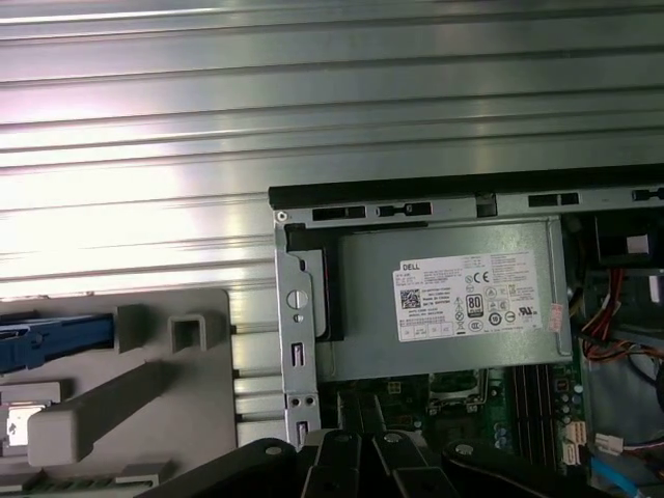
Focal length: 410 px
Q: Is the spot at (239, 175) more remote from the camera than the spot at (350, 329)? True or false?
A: true
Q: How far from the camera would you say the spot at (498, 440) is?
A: The camera sees the spot at (498, 440) at a depth of 0.352 metres.
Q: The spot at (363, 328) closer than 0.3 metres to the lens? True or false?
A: true
